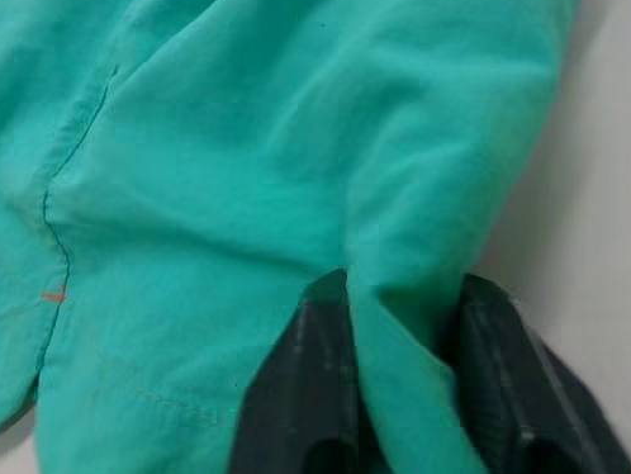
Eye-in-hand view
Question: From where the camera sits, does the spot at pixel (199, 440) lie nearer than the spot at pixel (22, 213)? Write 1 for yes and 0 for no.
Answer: 1

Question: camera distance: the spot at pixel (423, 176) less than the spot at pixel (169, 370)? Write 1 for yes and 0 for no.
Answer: 1

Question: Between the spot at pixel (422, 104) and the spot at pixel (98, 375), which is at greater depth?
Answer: the spot at pixel (98, 375)

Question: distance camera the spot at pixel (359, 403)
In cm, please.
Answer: 6.5 cm

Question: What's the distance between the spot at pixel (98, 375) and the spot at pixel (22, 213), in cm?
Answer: 7.0 cm

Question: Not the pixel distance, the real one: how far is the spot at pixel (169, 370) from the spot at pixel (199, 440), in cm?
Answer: 1.6 cm

